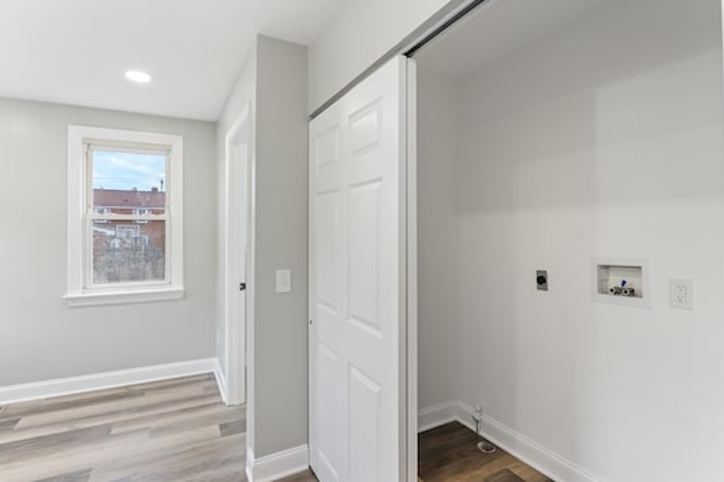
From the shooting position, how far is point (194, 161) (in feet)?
11.4

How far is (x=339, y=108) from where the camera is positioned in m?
1.71

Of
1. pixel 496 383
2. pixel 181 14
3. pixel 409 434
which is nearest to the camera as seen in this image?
pixel 409 434

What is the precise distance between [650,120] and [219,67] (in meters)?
2.46

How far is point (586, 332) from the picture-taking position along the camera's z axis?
1898mm

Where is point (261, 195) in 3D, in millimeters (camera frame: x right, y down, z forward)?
(-547, -245, 1963)

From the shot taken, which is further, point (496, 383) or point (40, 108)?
point (40, 108)

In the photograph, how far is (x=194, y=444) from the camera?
93.3 inches

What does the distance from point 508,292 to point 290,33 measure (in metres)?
2.01

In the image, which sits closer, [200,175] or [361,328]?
[361,328]

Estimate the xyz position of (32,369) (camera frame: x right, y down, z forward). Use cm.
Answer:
(-273, 106, 299)

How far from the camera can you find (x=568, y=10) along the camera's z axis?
5.94ft

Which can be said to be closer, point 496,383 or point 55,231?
point 496,383

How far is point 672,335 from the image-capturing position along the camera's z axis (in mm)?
1575

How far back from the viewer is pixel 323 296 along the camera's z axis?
6.32ft

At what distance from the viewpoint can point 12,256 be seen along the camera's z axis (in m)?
2.93

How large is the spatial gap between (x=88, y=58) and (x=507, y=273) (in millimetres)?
2967

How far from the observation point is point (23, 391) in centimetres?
296

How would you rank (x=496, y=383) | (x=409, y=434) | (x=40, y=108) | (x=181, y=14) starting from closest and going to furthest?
(x=409, y=434), (x=181, y=14), (x=496, y=383), (x=40, y=108)

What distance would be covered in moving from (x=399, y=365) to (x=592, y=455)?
133 centimetres

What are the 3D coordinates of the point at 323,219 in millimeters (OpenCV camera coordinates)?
(-206, -115, 1905)

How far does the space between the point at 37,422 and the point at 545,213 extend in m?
3.77

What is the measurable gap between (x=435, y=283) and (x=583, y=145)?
1239mm
